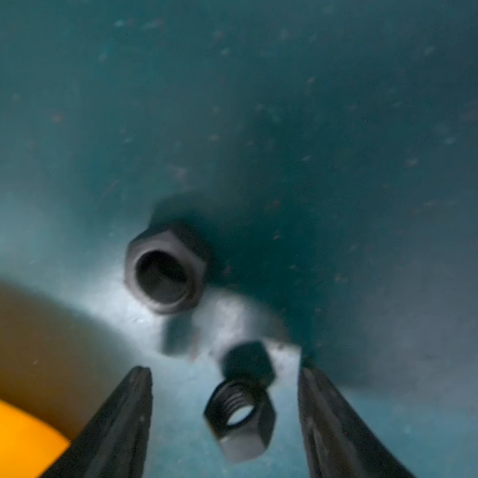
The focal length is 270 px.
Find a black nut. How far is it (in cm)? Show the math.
Pixel: (241, 438)
Edge pixels: (212, 433), (271, 403)
Size in pixels = √((271 − 212)² + (433 − 403)²) = 66 px
Actual size ≈ 2.2 cm
Distance from the camera = focal length × actual size ÷ size in pixels = 270 × 2.2 ÷ 66 = 9.0 cm
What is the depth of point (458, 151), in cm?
7.1
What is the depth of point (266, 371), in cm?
10.0
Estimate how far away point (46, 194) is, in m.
0.10
